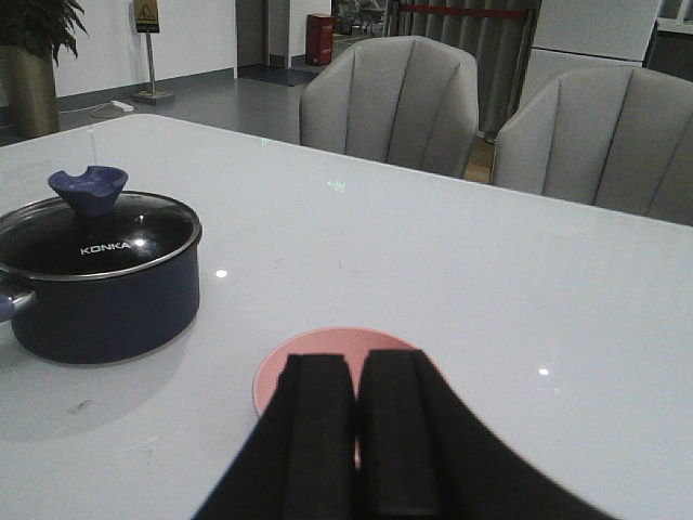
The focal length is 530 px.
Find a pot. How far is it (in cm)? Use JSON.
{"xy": [100, 276], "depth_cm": 40.5}
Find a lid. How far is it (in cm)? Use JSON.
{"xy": [49, 241], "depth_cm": 43.7}
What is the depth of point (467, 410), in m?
0.095
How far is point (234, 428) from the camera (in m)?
0.400
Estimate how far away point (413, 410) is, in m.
0.098
